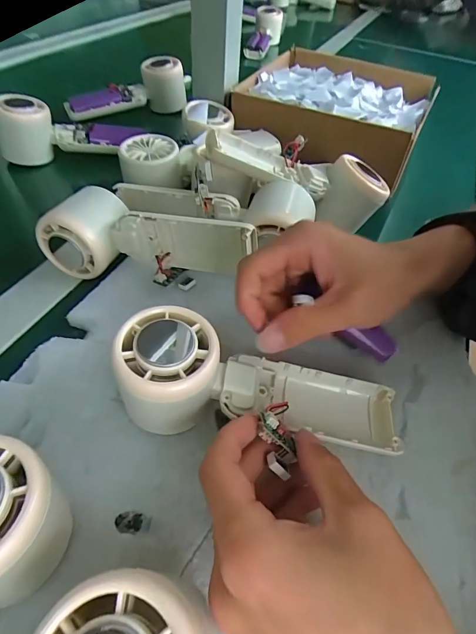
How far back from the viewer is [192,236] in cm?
29.4

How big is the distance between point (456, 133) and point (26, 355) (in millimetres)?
854

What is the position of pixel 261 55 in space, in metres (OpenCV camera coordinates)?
(0.047, -0.512, 0.738)

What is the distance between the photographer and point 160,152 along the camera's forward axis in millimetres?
338

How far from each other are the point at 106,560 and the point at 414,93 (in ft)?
2.185

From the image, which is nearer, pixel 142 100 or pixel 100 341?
pixel 100 341

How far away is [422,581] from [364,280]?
0.431 feet

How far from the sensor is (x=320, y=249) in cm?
20.8

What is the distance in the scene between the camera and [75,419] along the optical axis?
22.1 cm

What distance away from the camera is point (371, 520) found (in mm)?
141

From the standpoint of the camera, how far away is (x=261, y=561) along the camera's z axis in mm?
125

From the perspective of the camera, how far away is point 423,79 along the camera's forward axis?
0.531 metres

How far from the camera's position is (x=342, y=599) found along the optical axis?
12.0cm

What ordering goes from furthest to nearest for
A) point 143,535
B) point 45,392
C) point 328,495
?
point 45,392
point 143,535
point 328,495

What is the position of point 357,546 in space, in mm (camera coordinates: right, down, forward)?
(42, 81, 132)

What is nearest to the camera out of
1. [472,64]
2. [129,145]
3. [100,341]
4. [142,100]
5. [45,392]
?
[45,392]

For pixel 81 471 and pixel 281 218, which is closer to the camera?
pixel 81 471

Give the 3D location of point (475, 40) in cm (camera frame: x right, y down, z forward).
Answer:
(58.3, -67.8, 92.6)

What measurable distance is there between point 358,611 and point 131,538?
114 millimetres

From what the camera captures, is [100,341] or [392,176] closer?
[100,341]

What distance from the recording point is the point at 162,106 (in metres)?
0.530

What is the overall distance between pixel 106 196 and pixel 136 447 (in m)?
0.196

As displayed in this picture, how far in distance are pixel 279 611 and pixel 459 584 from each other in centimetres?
11.8
